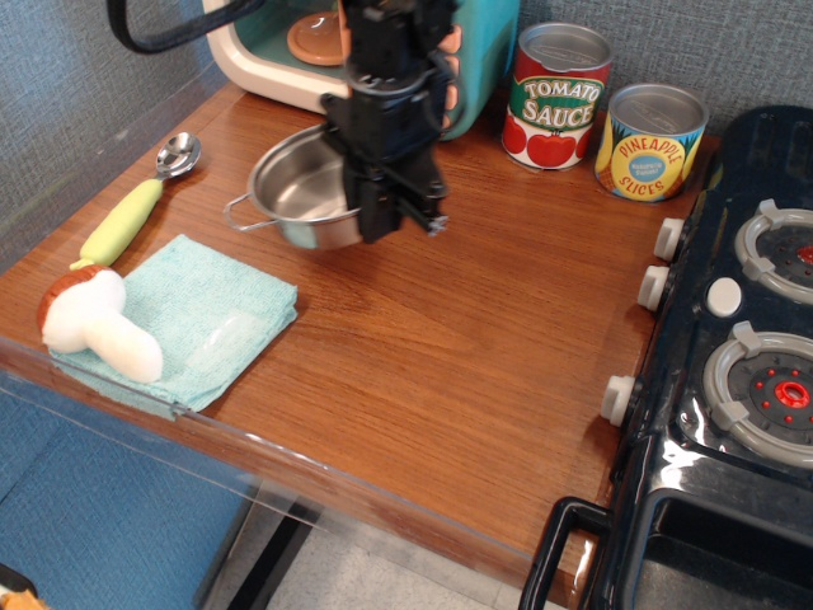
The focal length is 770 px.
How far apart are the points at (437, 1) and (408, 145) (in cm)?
8.0
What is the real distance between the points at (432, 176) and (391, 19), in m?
0.083
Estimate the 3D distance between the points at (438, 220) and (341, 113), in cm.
8.3
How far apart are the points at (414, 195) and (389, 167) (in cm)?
2.3
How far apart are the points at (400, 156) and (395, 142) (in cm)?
0.9
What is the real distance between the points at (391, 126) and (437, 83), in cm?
3.2
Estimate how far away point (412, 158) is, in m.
0.404
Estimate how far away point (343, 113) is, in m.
0.423
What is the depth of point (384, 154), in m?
0.398
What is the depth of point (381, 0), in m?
0.351
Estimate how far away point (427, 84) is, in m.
0.384
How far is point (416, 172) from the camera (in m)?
0.397
